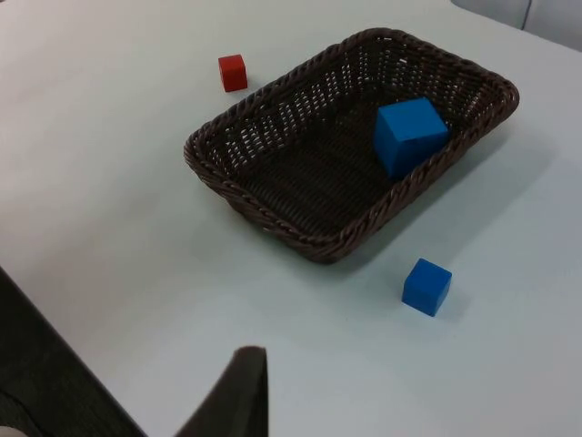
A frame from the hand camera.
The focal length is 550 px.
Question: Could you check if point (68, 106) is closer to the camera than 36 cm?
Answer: No

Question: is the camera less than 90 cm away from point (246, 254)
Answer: Yes

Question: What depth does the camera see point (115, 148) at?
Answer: 61.0 cm

